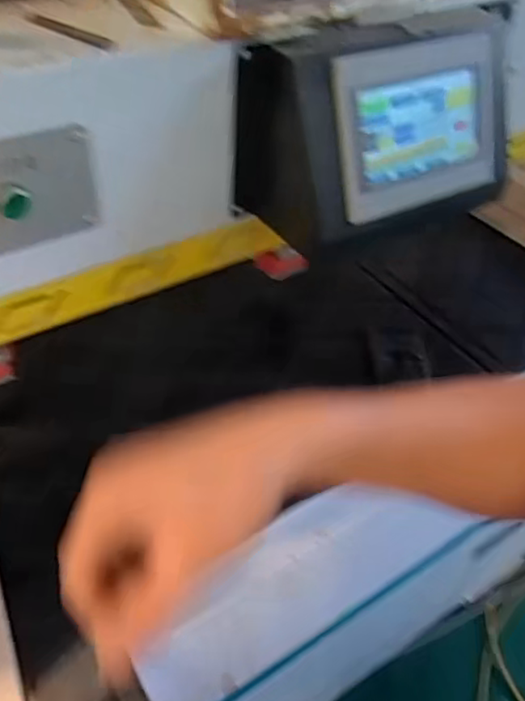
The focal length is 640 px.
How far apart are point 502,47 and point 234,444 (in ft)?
2.305

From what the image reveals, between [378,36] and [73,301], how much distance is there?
40.2 centimetres

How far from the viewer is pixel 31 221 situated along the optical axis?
1.865 ft

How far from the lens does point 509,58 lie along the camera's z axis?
0.819 metres

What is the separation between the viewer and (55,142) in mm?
536

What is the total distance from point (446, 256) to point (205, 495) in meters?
0.980

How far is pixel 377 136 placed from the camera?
2.064 ft

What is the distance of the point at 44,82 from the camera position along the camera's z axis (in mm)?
502

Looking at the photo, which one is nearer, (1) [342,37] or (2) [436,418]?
(2) [436,418]

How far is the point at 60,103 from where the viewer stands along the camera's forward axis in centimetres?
51.8

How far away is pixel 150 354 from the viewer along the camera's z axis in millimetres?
929

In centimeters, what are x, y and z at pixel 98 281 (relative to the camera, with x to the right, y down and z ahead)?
(-16.2, -6.7, 64.0)

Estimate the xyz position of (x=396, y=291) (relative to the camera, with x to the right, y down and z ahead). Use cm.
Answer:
(22.7, -9.9, 108.5)

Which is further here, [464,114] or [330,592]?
[330,592]

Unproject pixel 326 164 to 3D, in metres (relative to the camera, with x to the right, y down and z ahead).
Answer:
(0.061, -0.177, 0.621)

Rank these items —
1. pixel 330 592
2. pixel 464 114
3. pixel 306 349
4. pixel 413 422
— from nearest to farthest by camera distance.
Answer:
pixel 413 422 → pixel 464 114 → pixel 330 592 → pixel 306 349

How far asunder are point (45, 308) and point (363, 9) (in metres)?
0.418

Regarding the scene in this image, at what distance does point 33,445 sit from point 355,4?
2.092ft

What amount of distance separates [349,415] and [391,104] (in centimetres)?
39.7

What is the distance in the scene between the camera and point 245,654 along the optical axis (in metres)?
0.751

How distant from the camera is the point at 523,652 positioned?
1468 mm

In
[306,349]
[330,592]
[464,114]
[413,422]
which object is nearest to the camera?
[413,422]

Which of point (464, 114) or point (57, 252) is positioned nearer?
point (57, 252)
